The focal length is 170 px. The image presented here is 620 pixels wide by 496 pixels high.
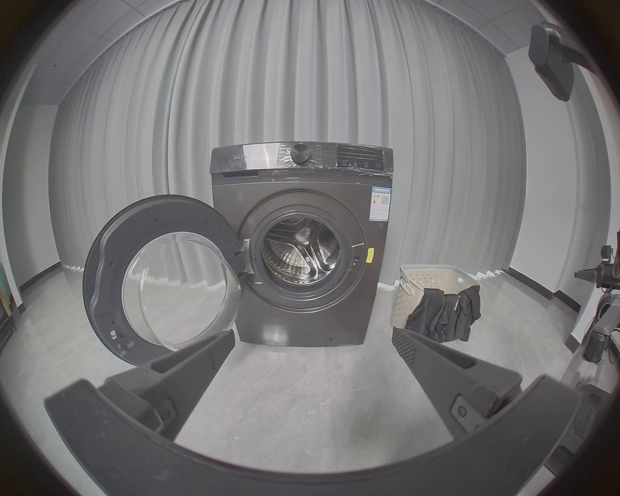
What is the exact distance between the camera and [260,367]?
61.4cm

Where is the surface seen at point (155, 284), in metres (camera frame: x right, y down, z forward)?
(-1.323, 0.323, 1.114)

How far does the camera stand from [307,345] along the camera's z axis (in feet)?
2.339

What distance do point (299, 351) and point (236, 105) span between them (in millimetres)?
1463

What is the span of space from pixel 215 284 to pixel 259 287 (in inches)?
31.53

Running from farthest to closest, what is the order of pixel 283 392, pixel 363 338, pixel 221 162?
pixel 363 338 → pixel 283 392 → pixel 221 162

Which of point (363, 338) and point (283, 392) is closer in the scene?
point (283, 392)

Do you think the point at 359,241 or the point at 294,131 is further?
the point at 294,131

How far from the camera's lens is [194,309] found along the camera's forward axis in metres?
0.928

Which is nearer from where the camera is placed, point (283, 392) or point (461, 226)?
point (283, 392)

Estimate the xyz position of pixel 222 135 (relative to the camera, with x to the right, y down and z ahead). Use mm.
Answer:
(-545, -702, 858)

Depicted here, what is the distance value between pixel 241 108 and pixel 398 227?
1.310 meters

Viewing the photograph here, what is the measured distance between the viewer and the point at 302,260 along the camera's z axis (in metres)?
0.676

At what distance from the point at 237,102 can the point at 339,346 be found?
152.2 centimetres

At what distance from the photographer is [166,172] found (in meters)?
0.872

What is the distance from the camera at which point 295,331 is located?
68.0cm

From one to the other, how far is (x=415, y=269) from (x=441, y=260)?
72.0 cm

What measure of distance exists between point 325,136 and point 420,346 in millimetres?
1122

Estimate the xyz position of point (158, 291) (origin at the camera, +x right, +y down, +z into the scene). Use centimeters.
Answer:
(-121.6, 35.2, 104.9)

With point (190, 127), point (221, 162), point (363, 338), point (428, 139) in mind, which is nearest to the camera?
point (221, 162)

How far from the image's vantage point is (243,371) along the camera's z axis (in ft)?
1.923

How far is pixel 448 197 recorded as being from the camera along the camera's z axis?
3.333ft

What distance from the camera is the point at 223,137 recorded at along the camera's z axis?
2.854ft
